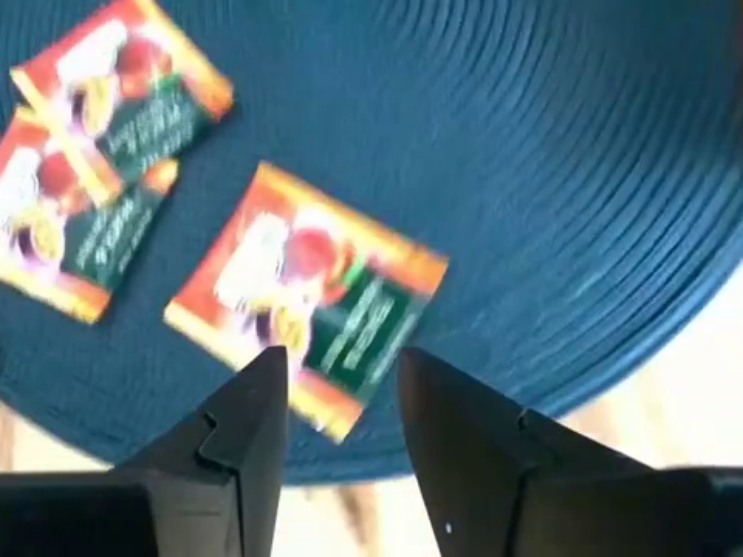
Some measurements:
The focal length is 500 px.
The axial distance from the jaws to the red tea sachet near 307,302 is 6.1 cm.
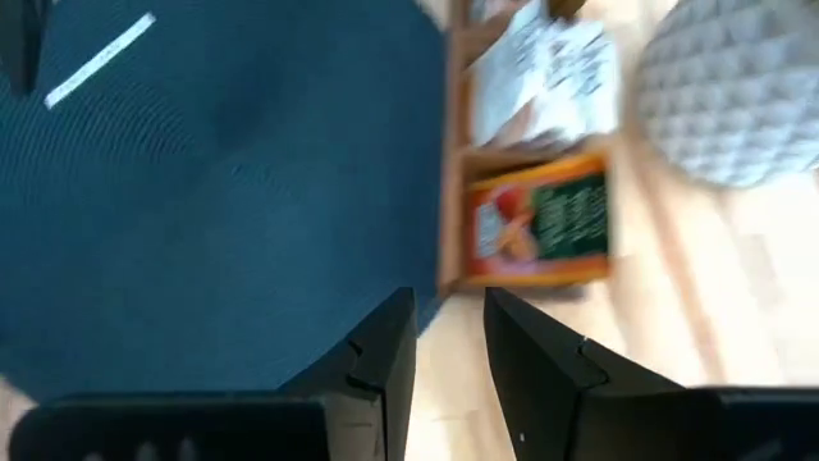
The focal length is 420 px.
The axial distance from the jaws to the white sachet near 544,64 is 14.7 cm.
